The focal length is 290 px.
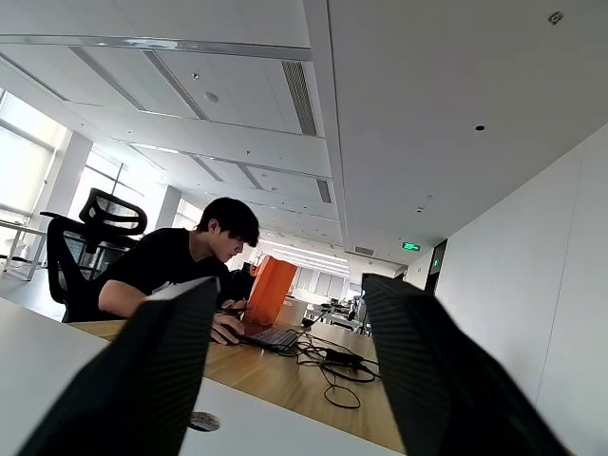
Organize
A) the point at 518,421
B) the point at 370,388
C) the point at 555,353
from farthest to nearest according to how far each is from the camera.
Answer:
the point at 555,353
the point at 370,388
the point at 518,421

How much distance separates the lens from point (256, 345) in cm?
84.9

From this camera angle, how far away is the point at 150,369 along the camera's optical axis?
60 millimetres

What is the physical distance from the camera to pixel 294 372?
0.713 m

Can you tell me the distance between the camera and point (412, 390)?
0.229 ft

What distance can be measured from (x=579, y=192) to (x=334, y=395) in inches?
70.29

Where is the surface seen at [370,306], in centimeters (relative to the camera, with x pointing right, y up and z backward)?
(2.3, -1.9, -9.4)

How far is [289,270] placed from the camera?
110.0cm

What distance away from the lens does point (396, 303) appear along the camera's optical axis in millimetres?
75

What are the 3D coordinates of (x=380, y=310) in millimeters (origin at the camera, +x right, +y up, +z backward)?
(24, -18, -87)

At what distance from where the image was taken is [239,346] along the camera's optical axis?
809 mm

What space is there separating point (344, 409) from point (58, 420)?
0.621 m

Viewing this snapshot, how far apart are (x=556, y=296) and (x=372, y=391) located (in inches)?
53.83

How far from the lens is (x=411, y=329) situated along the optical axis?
0.069 meters

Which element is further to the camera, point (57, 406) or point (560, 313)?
point (560, 313)

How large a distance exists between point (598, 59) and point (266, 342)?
1.787m

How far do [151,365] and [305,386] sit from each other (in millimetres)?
649

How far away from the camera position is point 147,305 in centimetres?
6.9

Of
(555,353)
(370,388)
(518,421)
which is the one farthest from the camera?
(555,353)

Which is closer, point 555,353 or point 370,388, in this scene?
point 370,388

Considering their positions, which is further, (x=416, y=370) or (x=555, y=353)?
(x=555, y=353)

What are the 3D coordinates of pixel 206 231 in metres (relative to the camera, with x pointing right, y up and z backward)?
(-0.341, 0.066, -1.039)
